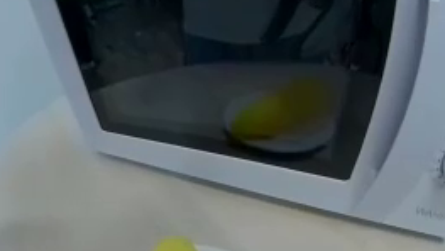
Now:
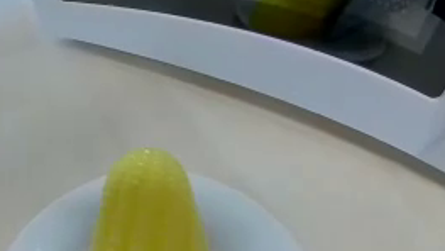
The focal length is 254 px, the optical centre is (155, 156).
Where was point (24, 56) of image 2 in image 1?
[73, 166]
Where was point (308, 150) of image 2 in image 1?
[278, 223]
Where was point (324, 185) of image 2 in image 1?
[289, 244]
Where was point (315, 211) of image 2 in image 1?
out of view
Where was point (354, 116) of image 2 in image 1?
[303, 198]
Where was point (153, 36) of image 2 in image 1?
[171, 158]
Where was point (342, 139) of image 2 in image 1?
[302, 212]
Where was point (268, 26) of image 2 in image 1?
[241, 153]
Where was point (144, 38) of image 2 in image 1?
[165, 159]
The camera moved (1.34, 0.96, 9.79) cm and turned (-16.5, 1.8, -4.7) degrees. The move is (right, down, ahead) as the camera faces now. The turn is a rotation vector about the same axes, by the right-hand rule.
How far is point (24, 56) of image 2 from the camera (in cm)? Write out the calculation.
In image 1: (73, 166)
Lens distortion: too large to triangulate
Estimated depth ≈ 25.0 cm
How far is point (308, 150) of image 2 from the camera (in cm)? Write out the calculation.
In image 1: (278, 223)
Lens distortion: too large to triangulate
Estimated depth ≈ 14.5 cm
